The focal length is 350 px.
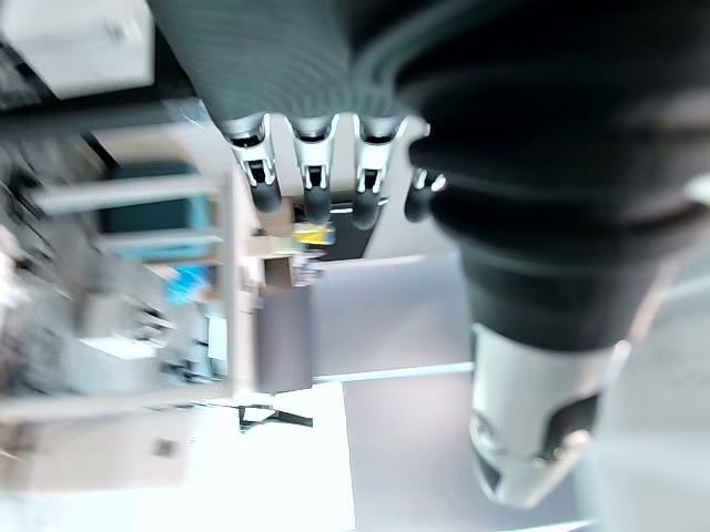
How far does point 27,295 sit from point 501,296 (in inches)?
54.60

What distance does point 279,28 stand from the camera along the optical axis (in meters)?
0.08

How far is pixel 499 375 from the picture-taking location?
8.3 cm

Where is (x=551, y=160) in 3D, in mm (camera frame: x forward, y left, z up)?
(51, -27, 19)

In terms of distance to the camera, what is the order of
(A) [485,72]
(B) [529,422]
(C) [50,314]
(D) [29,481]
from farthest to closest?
(C) [50,314] → (D) [29,481] → (B) [529,422] → (A) [485,72]

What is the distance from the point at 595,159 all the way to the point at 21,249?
135.1 centimetres

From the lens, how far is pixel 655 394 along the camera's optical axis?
1814mm

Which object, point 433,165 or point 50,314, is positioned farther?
point 50,314

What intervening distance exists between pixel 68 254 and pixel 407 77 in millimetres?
1523

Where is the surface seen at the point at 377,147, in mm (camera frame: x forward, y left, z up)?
(174, -6, 71)

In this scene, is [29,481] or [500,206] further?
[29,481]

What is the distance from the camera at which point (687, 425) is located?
65.38 inches

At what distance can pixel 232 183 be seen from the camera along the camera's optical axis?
1036mm

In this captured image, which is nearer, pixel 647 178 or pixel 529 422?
pixel 647 178

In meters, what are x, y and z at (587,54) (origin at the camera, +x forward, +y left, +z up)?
(0.044, -0.028, 0.029)

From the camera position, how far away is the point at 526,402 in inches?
3.20

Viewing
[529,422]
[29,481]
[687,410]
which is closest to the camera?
[529,422]

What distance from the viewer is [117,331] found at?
1233mm

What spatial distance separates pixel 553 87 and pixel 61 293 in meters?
1.50

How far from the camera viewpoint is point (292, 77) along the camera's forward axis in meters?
0.10

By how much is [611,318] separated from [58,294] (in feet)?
4.89

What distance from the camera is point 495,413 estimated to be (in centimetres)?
12.6

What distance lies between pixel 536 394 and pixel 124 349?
1526 millimetres
